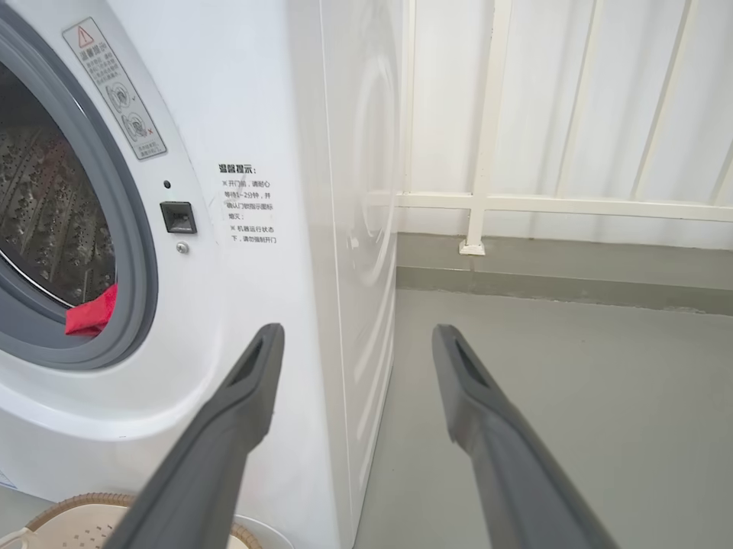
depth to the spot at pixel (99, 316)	35 centimeters
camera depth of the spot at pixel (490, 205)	113 centimeters
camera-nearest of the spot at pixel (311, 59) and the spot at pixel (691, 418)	The spot at pixel (311, 59)
